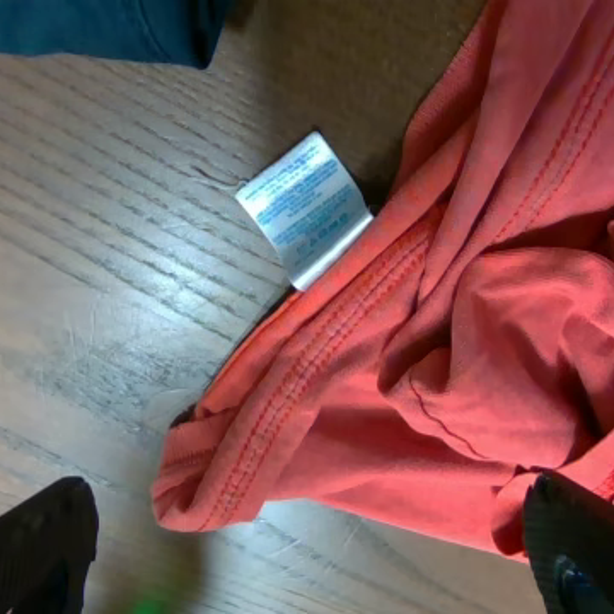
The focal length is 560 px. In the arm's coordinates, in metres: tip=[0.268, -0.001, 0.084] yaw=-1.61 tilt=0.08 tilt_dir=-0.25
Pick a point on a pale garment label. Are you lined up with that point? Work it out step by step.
Pale garment label: pixel (301, 198)
Spot straight below the gripper: (304, 323)
Gap right in the image: about -0.001 m
Gap up in the image: about 0.035 m
Image right, in the arm's axes = (cos(yaw), sin(yaw)) = (cos(-1.61), sin(-1.61)) = (-0.039, -0.999)
Image up, in the arm's axes = (-sin(yaw), cos(yaw)) = (0.999, -0.039)
Move = gap right * image right + gap up * image up = -0.001 * (-0.039, -0.999) + 0.035 * (0.999, -0.039) = (0.035, 0.000) m
New position = tip + move = (0.268, -0.001) + (0.035, 0.000) = (0.303, -0.001) m
Distance to move = sqrt(0.035^2 + 0.000^2) = 0.035 m
Lined up (within 0.02 m)? 0.035 >= 0.02, so no
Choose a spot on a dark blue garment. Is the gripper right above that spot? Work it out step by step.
Dark blue garment: pixel (145, 31)
Spot straight below the gripper: (304, 323)
Gap right in the image: about -0.036 m
Gap up in the image: about 0.078 m
Image right, in the arm's axes = (cos(yaw), sin(yaw)) = (cos(-1.61), sin(-1.61)) = (-0.039, -0.999)
Image up, in the arm's axes = (-sin(yaw), cos(yaw)) = (0.999, -0.039)
Move = gap right * image right + gap up * image up = -0.036 * (-0.039, -0.999) + 0.078 * (0.999, -0.039) = (0.079, 0.033) m
New position = tip + move = (0.268, -0.001) + (0.079, 0.033) = (0.347, 0.032) m
Distance to move = sqrt(0.079^2 + 0.033^2) = 0.086 m
Lined up (within 0.02 m)? 0.086 >= 0.02, so no
